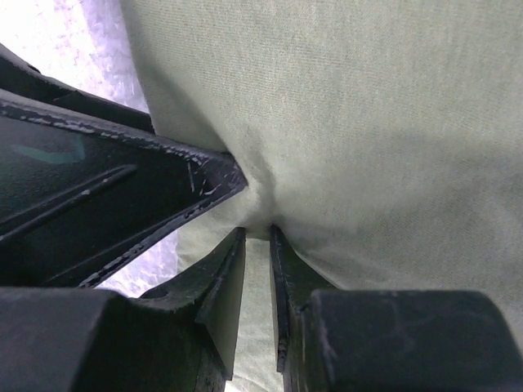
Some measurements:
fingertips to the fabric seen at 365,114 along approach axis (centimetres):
0.5
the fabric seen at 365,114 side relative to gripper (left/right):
right
